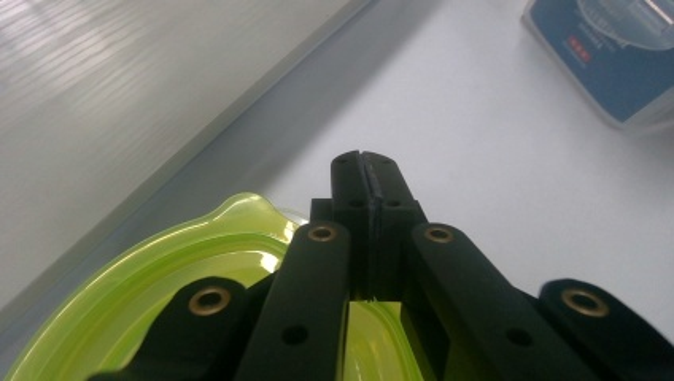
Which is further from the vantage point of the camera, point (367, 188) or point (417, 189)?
point (417, 189)

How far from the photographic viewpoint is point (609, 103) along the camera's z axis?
20.2cm

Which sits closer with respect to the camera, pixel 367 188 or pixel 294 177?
pixel 367 188

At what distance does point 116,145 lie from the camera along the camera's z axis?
0.525ft

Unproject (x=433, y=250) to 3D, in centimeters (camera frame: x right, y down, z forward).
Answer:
(2.0, 1.2, 7.2)

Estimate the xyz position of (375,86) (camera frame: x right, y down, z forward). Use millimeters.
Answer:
(23, -63, 206)

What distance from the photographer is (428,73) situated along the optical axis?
21.4cm

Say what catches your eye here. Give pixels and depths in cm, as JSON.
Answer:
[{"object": "green lid", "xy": [143, 278], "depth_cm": 12.8}]

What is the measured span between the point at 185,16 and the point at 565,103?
23.5 centimetres

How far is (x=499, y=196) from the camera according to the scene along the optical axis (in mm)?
180

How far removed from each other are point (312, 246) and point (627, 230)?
0.610 ft

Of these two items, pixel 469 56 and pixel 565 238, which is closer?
pixel 565 238

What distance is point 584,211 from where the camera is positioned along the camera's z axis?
0.180 meters

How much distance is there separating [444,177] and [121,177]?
156mm

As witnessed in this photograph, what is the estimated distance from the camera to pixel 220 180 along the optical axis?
0.172m

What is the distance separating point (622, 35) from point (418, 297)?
0.655 ft

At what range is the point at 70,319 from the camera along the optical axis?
0.114 metres

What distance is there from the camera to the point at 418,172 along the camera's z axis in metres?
0.183
